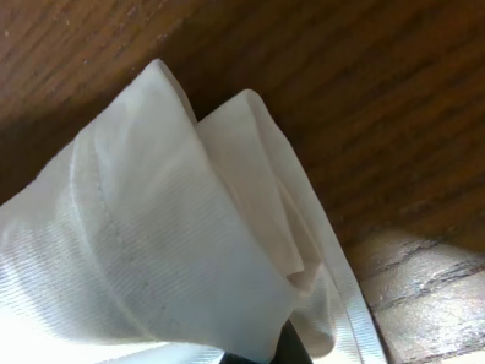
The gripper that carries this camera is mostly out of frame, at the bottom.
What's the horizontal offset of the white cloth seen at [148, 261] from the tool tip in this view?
Should be 0.9 inches left.

